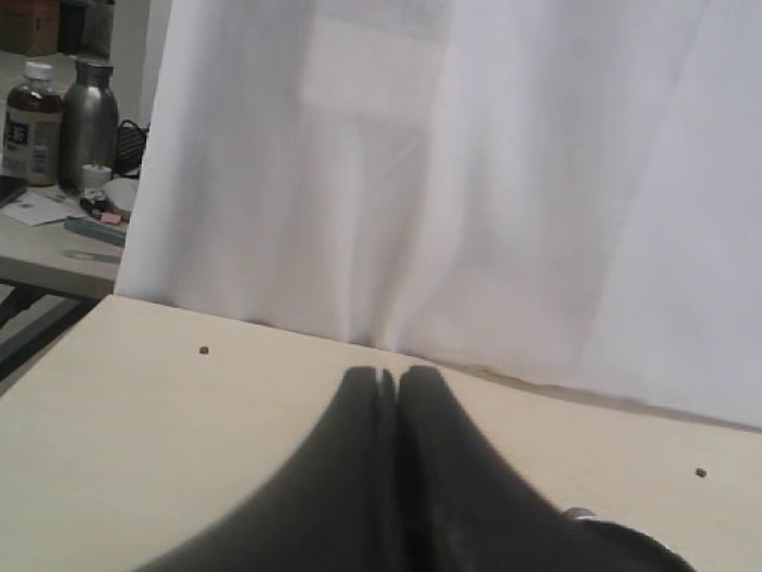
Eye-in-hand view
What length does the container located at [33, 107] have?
About 6.5 inches, I think.
